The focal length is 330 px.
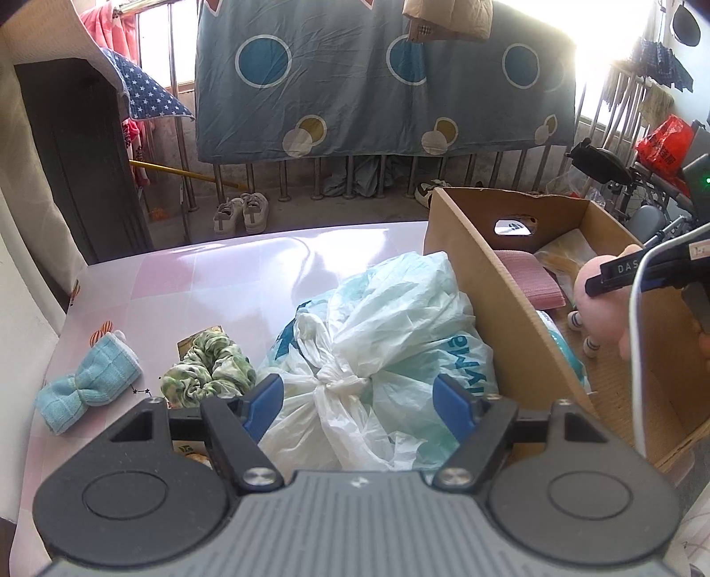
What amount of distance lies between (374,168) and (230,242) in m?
1.03

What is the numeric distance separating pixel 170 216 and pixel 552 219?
1.40 metres

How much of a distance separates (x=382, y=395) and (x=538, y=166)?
5.416 ft

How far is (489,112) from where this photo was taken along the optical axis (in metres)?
1.16

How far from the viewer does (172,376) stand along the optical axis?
225 millimetres

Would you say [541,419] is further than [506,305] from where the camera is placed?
No

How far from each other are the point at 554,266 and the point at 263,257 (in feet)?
1.35

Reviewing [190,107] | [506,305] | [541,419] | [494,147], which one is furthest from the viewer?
[494,147]

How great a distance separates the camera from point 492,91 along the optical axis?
1.09m

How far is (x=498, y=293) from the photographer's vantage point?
0.817 ft

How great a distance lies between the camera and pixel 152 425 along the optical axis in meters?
0.07

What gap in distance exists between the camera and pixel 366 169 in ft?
4.42

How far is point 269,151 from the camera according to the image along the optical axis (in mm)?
1177

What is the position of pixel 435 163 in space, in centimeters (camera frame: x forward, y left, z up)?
(137.6, -34.8, 61.4)

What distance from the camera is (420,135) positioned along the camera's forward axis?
1219 mm

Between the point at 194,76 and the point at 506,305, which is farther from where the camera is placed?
the point at 194,76

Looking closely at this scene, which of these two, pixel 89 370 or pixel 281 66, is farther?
pixel 281 66

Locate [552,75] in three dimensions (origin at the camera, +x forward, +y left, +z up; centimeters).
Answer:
(102.6, -86.9, 100.5)

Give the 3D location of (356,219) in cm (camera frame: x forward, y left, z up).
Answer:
(129.6, 1.2, 31.8)

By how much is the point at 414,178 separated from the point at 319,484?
1.49m

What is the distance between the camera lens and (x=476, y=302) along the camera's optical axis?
285 millimetres

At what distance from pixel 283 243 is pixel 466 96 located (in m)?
1.13

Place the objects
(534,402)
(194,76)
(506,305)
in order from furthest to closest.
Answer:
(194,76) → (506,305) → (534,402)
